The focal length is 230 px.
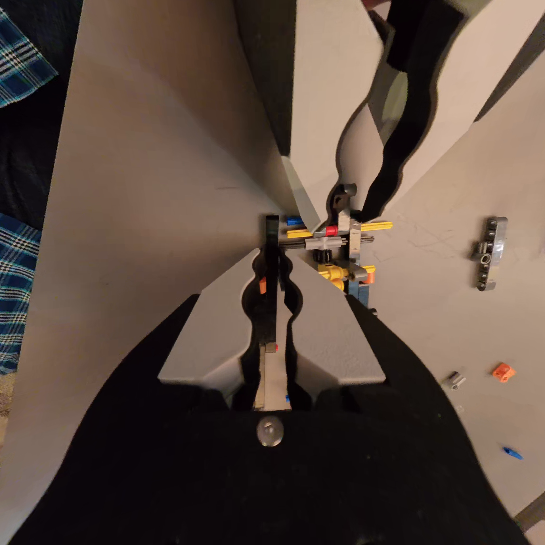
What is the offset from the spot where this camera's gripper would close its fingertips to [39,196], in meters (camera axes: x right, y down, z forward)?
(-0.176, -0.043, 0.020)

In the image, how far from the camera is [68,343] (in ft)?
0.544

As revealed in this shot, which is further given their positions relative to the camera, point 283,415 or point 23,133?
point 23,133

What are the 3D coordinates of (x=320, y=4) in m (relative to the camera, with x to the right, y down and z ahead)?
(0.011, -0.062, 0.053)

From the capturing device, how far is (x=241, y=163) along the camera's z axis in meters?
0.138

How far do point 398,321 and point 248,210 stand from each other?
0.147 meters

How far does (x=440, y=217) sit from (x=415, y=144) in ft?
0.295

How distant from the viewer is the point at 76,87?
0.390 feet

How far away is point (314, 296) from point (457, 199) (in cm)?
13.8

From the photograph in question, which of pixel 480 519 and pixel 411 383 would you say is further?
pixel 411 383

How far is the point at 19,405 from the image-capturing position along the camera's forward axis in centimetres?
17.9

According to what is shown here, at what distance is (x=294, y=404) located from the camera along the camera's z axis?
0.642 feet

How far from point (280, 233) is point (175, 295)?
0.085 meters

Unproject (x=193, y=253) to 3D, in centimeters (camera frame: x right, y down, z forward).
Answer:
(-5.3, -1.3, 15.3)

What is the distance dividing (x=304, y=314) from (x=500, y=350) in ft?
0.755

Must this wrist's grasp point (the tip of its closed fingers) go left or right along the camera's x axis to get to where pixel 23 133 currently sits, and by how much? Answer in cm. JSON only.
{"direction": "left", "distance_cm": 18.3}

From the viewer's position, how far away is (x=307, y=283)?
10.1cm

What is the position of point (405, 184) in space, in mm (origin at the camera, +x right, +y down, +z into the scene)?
(64, -42, 110)

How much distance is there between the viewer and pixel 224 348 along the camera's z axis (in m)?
0.072

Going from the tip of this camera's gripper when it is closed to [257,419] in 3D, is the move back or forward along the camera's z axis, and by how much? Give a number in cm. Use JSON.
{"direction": "back", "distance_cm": 10.1}

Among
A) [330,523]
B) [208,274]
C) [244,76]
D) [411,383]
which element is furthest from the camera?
[208,274]

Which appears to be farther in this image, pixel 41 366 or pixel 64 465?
pixel 41 366

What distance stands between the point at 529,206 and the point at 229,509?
240 mm

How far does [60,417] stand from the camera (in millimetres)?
186

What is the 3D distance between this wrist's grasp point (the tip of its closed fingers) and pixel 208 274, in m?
0.048

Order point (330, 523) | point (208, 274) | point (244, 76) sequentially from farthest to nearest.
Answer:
point (208, 274)
point (244, 76)
point (330, 523)

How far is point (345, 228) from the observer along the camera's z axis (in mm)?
146
